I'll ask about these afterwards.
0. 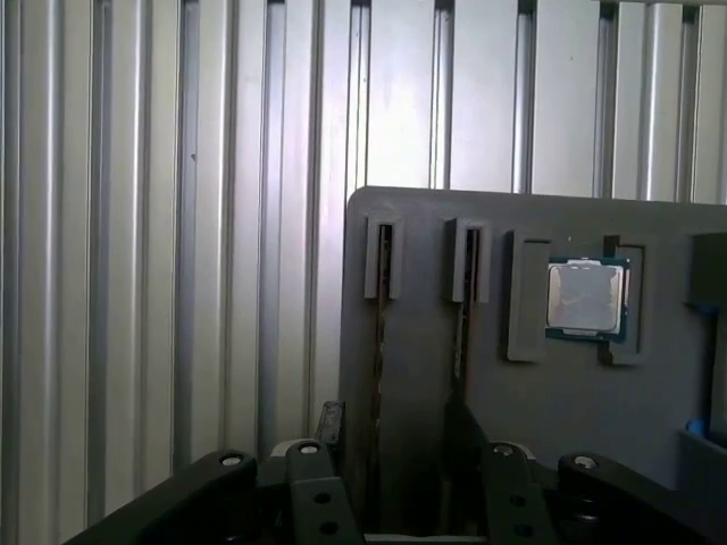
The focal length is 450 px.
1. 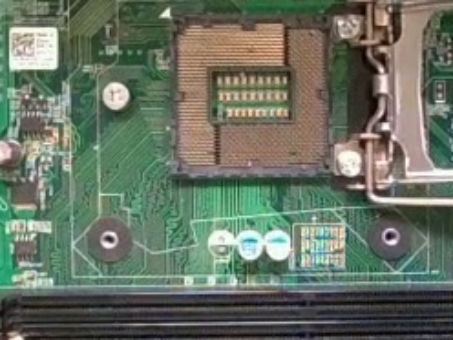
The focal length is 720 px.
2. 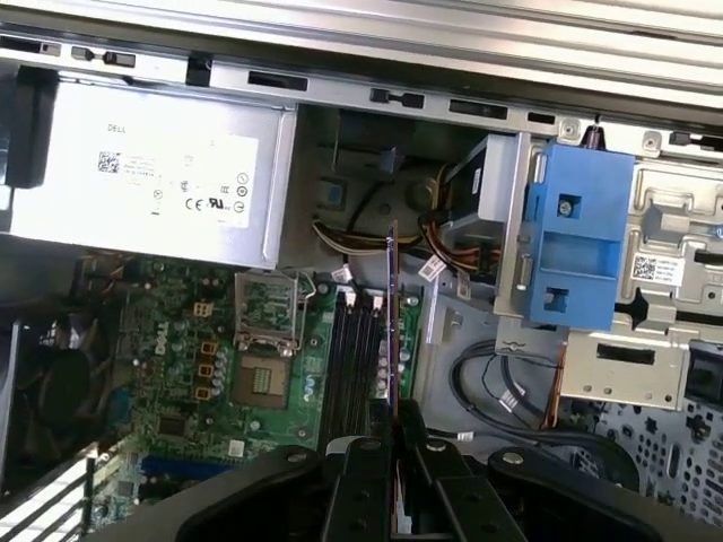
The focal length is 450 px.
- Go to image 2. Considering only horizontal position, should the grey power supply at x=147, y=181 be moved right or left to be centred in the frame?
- right
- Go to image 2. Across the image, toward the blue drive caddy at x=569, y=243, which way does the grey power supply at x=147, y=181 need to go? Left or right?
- right
